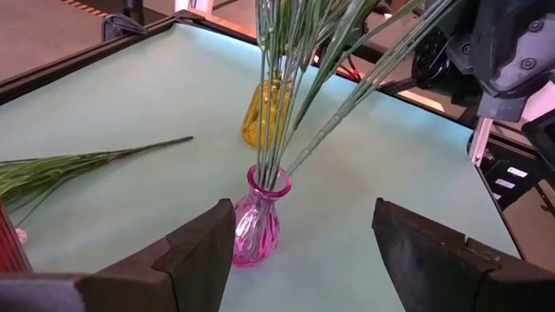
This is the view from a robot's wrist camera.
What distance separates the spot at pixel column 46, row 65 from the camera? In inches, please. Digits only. 17.0
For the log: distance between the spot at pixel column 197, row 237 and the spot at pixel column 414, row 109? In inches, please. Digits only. 29.6
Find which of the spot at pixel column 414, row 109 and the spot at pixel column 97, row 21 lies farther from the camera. spot at pixel column 97, row 21
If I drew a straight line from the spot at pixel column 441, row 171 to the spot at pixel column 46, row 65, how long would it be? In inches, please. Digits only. 26.7
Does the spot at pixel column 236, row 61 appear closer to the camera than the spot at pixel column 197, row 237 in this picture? no
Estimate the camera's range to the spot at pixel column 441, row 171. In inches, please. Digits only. 21.7
